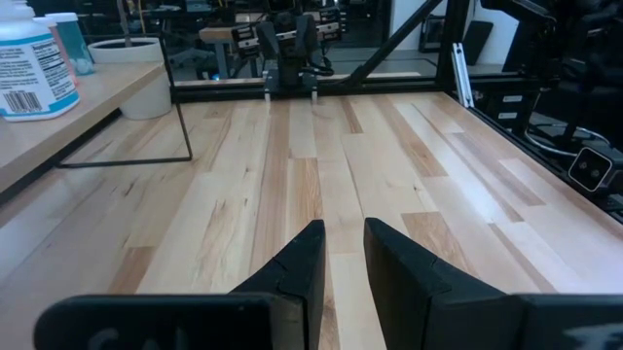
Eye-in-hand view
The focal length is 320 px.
[request] need to line up on the white bottle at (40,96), how much each way
Use cm.
[reply] Needs 21.4 cm to the left and 3.3 cm up to point at the white bottle.
[request] How far is the white bottle from where the picture was taken (cm)?
[reply] It's about 23.2 cm away.
